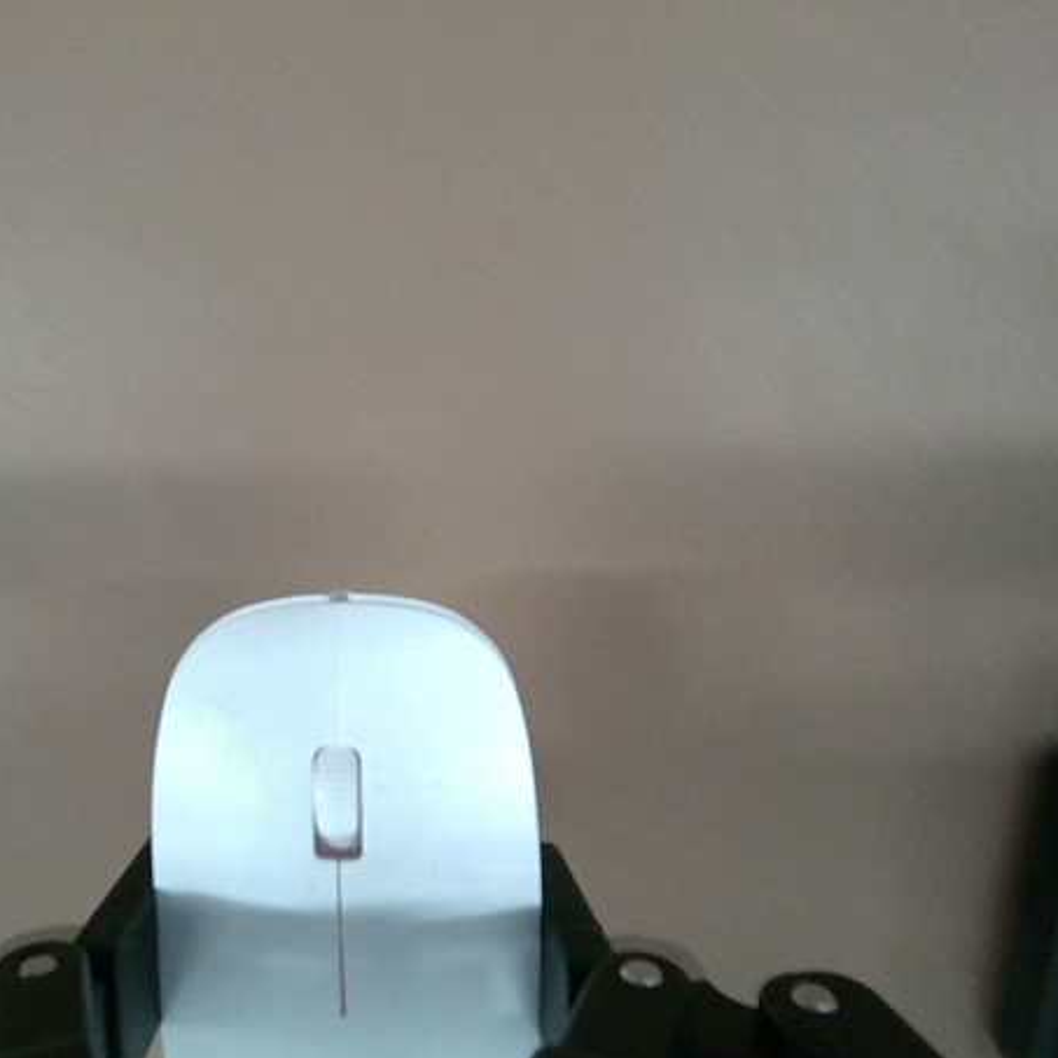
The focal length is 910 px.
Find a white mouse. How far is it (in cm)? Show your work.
Pixel: (344, 816)
Edge pixels: (155, 857), (538, 857)
Span in the image = 538 - 155 = 383 px
Physical span ≈ 5.7 cm
Distance from the camera = focal length · physical span / span in the image = 910 · 5.7 / 383 = 13.5 cm
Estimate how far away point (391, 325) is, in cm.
20.6
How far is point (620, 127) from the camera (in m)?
0.194
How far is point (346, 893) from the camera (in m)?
0.133
